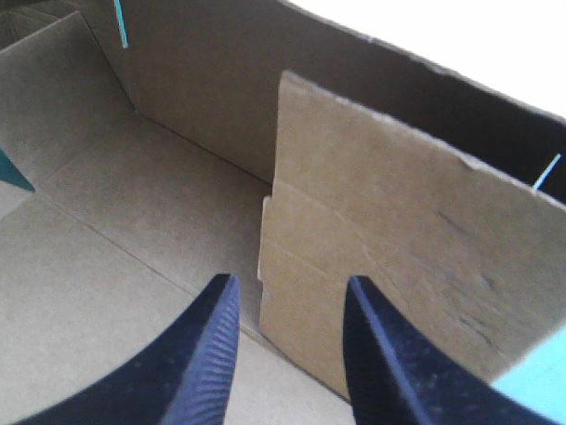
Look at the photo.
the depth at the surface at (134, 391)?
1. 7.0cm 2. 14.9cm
1. 7.0cm
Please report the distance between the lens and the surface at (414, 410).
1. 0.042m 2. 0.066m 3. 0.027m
2. 0.066m
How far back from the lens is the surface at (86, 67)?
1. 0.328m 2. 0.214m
1. 0.328m
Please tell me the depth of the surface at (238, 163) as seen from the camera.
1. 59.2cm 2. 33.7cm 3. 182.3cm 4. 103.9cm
2. 33.7cm
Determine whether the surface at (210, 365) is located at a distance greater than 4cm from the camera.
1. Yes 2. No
1. Yes
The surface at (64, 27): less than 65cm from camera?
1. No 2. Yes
2. Yes
